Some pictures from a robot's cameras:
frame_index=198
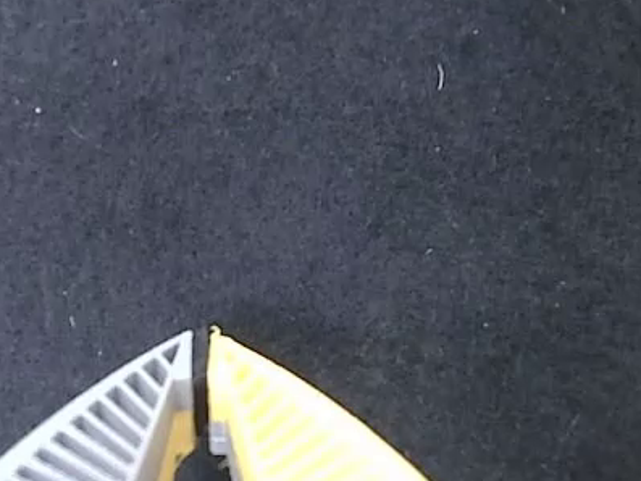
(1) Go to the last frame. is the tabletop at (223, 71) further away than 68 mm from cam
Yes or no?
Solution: yes
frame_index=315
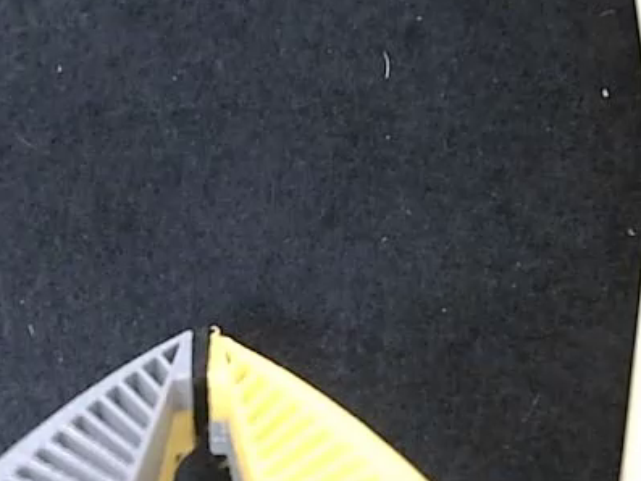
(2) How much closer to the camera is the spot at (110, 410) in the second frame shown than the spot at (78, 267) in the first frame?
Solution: 28 mm
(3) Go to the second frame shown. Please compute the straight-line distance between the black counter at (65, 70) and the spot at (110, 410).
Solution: 68 mm
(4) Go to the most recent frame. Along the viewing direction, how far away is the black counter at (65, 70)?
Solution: 136 mm
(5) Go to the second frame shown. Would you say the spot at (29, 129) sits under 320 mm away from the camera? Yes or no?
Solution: yes
